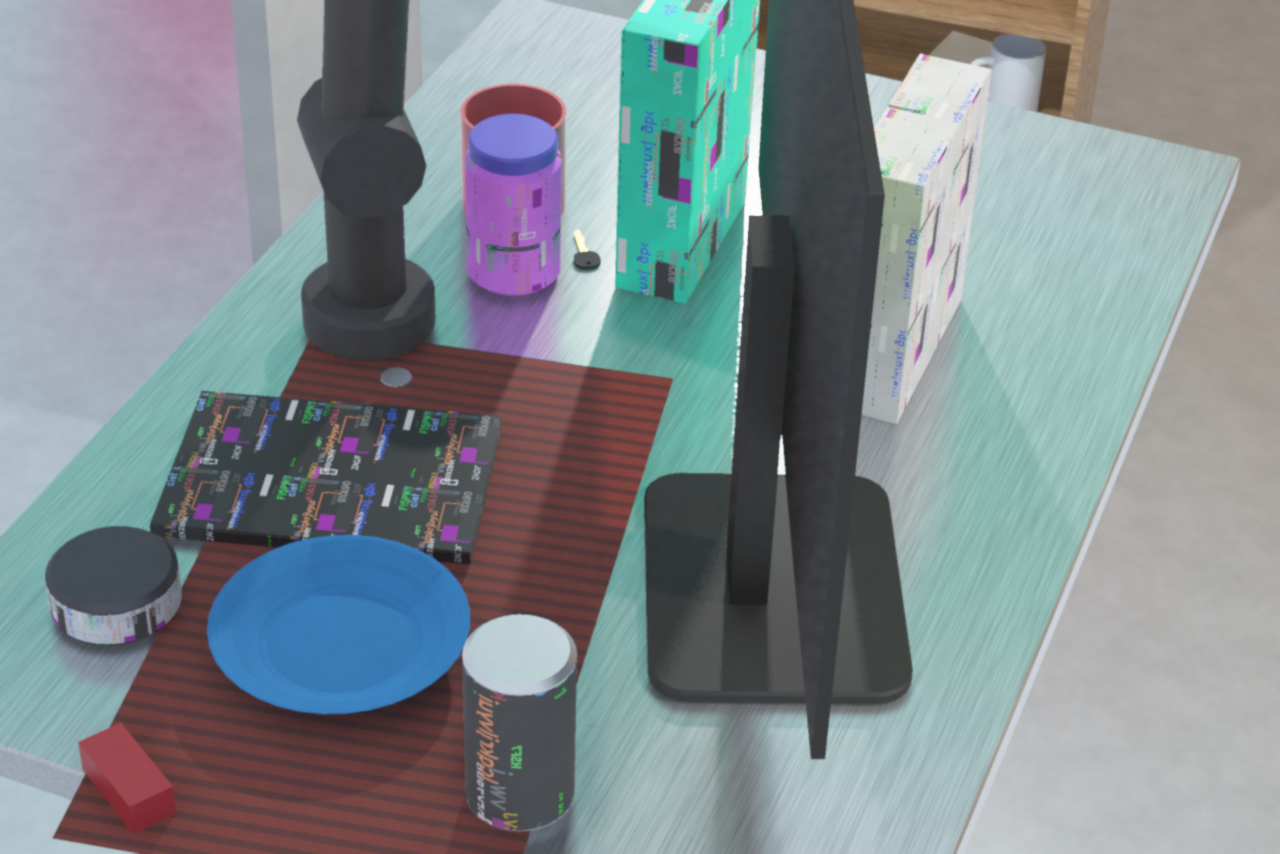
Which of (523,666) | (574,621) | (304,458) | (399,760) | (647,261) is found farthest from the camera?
(647,261)

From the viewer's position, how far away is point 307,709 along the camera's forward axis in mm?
1546

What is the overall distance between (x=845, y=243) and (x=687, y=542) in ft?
1.670

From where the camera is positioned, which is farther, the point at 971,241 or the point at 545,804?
the point at 971,241

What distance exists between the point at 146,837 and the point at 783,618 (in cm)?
43.1

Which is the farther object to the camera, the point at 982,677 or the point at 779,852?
the point at 982,677

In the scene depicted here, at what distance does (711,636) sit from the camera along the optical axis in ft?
5.334

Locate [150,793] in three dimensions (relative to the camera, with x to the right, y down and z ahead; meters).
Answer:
(-0.289, 0.217, 1.486)

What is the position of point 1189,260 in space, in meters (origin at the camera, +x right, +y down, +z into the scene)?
(0.436, -0.132, 1.997)

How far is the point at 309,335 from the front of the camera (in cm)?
187.1

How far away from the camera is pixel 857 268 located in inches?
46.00

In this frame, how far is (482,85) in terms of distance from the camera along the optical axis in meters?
2.176

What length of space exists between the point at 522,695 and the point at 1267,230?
2514mm

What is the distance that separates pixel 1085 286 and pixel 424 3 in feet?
7.791

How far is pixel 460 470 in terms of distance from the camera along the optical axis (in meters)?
1.749

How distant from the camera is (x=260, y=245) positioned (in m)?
3.002

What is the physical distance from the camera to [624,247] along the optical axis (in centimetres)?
191.8
